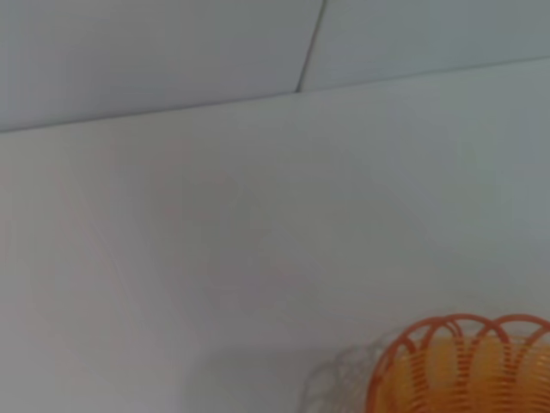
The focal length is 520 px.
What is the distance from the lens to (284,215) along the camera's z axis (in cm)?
37.0

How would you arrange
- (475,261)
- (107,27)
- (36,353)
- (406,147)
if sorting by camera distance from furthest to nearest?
1. (406,147)
2. (475,261)
3. (107,27)
4. (36,353)

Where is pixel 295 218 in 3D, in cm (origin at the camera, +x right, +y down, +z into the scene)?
(1.9, 0.7, 37.0)

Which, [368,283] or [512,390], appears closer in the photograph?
[512,390]

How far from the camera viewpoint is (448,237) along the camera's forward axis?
0.39 meters

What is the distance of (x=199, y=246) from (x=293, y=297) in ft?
0.22

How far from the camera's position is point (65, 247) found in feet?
1.04

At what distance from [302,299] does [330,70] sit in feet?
0.74

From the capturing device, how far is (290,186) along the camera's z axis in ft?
1.28

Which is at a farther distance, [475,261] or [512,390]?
[475,261]

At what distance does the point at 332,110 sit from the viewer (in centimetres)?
46.3

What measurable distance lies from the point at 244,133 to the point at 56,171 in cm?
14.3

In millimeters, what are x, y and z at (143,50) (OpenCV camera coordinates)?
(-85, -107, 356)

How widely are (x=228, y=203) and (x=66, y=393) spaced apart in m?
0.16

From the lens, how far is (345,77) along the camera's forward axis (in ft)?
1.56

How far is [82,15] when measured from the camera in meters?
0.32

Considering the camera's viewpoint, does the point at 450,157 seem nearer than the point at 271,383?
No

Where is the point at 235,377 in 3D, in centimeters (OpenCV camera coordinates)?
(-1.8, 9.1, 28.3)

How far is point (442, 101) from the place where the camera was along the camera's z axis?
511 mm

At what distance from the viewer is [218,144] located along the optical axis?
40.3 centimetres

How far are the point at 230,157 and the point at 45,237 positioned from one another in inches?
5.63

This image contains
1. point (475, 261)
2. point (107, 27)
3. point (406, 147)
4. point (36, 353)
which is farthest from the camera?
point (406, 147)

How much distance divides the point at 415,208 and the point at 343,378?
0.524 ft
